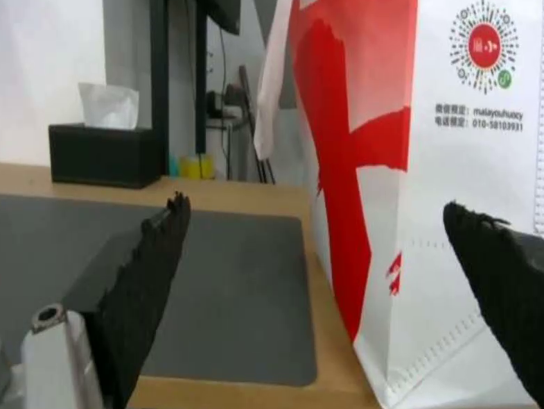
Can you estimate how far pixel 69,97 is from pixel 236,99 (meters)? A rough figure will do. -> roughly 1.73 meters
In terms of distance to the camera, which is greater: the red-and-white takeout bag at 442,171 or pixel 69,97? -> Pixel 69,97 sits farther back.
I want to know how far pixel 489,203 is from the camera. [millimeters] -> That's 212 millimeters.
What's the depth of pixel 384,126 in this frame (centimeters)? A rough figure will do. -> It's roughly 22 centimeters from the lens.
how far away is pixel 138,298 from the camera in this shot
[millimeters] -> Roughly 88 millimeters from the viewpoint.
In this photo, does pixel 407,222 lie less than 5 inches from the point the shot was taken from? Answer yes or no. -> No.
